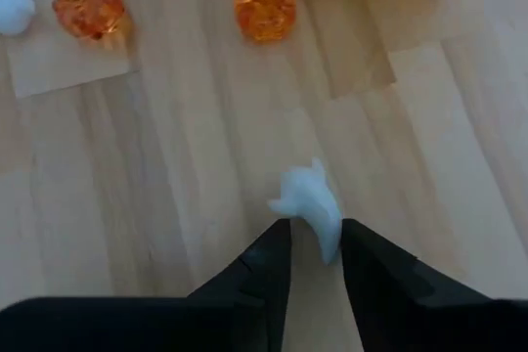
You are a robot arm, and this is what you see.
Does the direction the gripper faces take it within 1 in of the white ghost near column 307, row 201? yes
